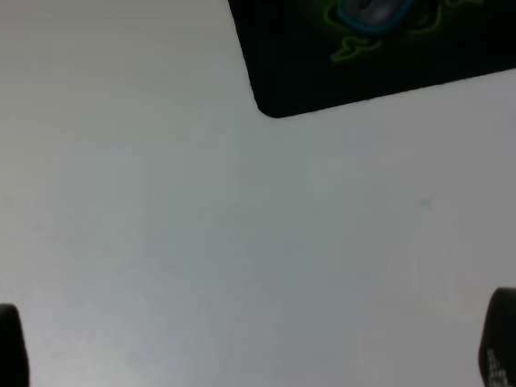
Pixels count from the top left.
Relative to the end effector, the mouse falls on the right.
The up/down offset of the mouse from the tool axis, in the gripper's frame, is 0.044 m up.
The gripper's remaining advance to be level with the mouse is 0.402 m.
